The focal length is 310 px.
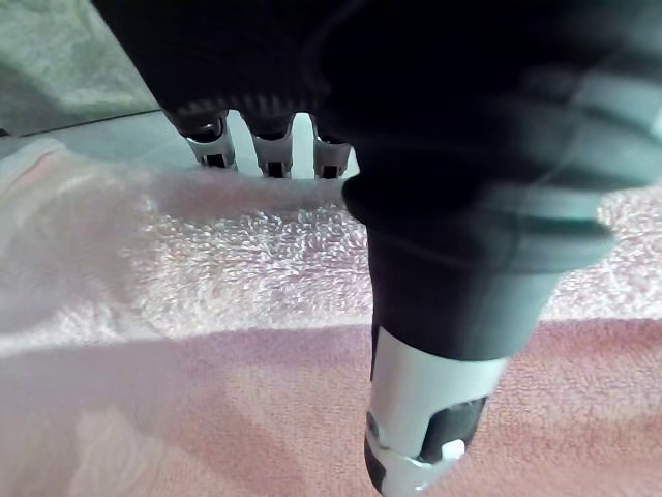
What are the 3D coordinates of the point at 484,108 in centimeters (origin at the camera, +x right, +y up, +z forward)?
(2.2, 2.3, 4.7)

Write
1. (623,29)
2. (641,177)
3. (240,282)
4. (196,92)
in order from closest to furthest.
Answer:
(623,29) < (641,177) < (196,92) < (240,282)

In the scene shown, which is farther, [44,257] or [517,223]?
[44,257]

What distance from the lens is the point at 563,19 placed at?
0.04m

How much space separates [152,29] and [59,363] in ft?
0.50

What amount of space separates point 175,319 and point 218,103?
91 mm

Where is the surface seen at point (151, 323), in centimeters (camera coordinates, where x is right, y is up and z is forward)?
(-8.1, -2.8, 13.5)

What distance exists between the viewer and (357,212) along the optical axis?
6.7 cm

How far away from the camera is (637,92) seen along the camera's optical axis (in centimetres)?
4.7

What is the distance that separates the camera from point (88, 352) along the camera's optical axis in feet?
0.46

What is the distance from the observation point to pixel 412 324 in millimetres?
65

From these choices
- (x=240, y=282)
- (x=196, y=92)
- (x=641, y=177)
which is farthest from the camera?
(x=240, y=282)

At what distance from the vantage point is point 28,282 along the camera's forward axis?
0.14m

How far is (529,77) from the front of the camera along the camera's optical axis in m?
0.04

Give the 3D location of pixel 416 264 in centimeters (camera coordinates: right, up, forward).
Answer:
(1.4, -0.1, 5.7)

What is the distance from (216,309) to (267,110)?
8.1cm

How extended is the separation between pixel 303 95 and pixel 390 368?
69 millimetres

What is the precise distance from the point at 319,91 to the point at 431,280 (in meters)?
0.05

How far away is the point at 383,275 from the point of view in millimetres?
67

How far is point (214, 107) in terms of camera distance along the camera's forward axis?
0.09m

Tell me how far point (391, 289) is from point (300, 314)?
2.60 inches

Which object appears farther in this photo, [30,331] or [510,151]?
[30,331]

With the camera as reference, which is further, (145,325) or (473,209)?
(145,325)
